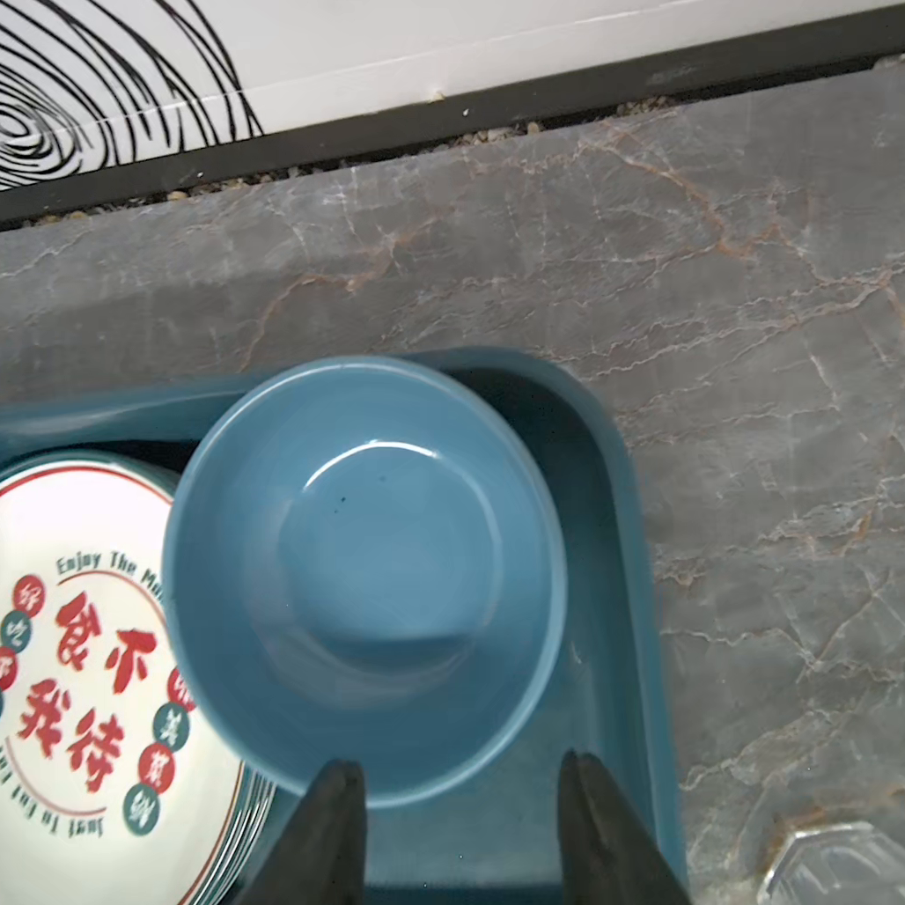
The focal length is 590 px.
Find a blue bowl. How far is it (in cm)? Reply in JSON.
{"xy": [362, 536], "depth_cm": 20.4}
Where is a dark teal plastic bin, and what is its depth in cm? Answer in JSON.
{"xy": [461, 866], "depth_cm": 23.9}
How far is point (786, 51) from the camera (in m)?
0.279
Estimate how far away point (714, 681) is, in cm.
23.5
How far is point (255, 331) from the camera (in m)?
0.305
